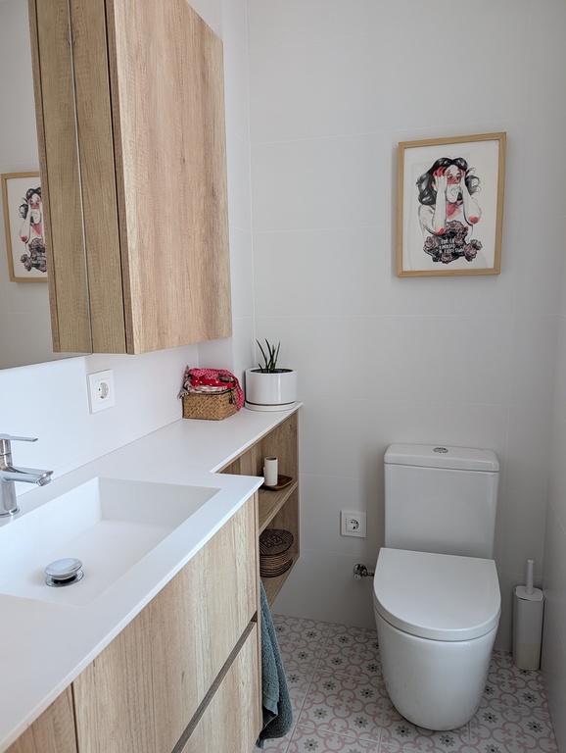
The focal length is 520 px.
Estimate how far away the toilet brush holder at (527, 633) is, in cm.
179.8
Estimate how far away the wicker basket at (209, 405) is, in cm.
176.6
